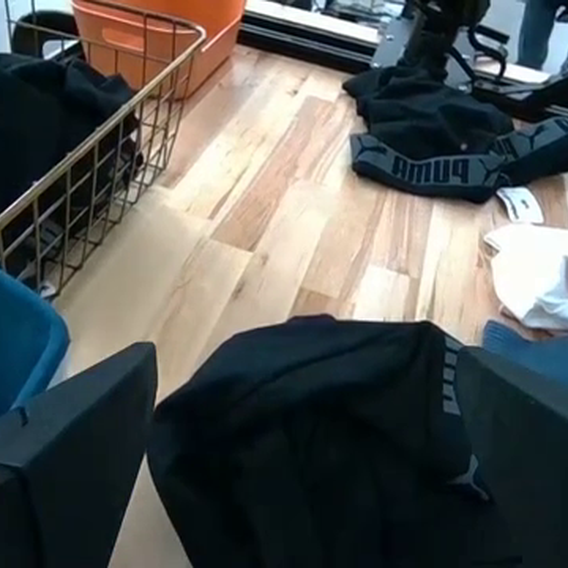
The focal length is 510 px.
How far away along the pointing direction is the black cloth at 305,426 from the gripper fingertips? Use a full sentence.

The forward distance from the fingertips along the gripper's pointing direction to the black cloth at 305,426 is 3.9 in.

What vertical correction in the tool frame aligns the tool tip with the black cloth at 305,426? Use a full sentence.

The up/down move of the end effector in its own frame that lines it up with the black cloth at 305,426 is 3.3 in down.

